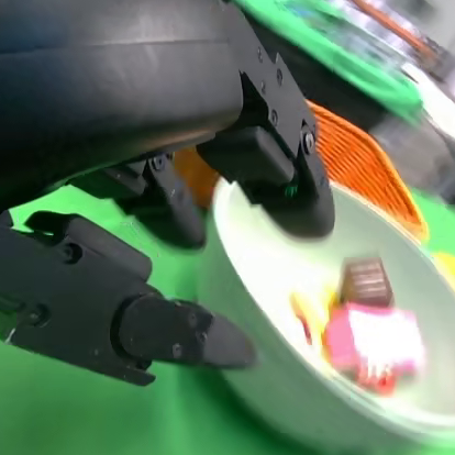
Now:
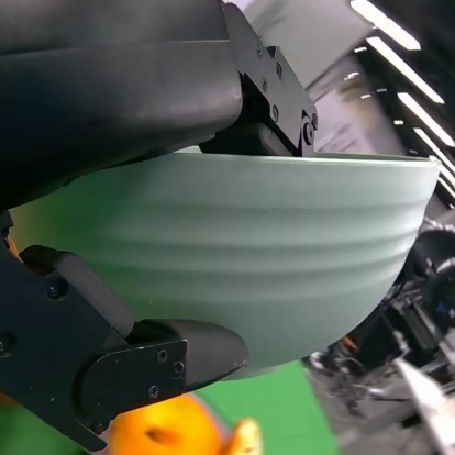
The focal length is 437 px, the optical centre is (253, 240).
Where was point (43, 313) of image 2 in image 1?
on the gripper
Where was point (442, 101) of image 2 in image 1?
out of view
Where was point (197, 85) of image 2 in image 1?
moved
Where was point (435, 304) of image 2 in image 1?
out of view
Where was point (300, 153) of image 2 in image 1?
on the gripper
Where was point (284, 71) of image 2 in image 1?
on the gripper
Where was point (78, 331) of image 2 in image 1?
on the gripper
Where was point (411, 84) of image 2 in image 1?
out of view
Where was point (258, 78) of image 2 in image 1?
on the gripper
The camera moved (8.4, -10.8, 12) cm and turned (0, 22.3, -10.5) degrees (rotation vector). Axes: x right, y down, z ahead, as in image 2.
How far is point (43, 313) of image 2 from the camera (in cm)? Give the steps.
Match in image 1: it moves with the camera, so can't triangulate
Depth: about 6.7 cm
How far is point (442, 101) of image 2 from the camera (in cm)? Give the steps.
Match in image 1: out of view, so can't triangulate
Depth: about 486.4 cm
